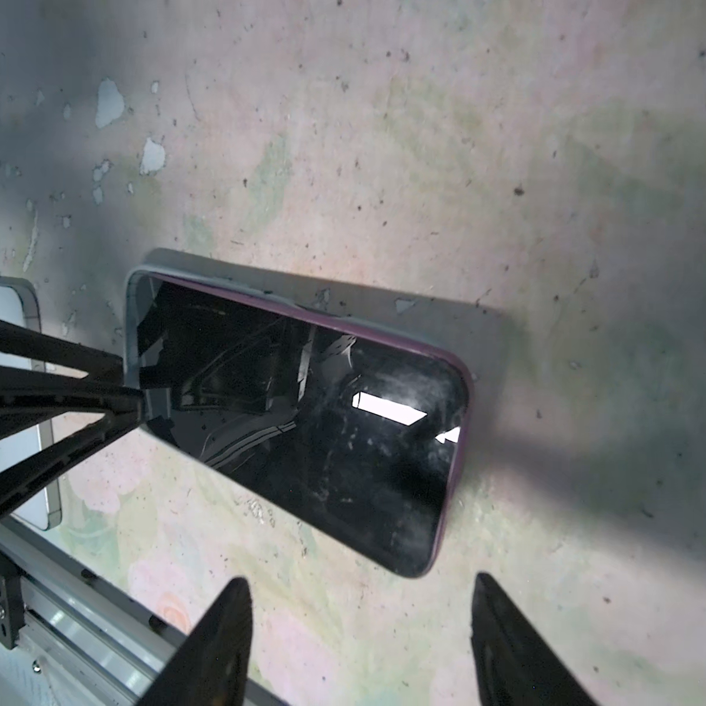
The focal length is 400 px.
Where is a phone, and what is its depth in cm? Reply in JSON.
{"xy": [323, 408], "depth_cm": 13.6}
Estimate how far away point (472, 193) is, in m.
0.12
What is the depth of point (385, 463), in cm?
12.8
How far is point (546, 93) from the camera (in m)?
0.10
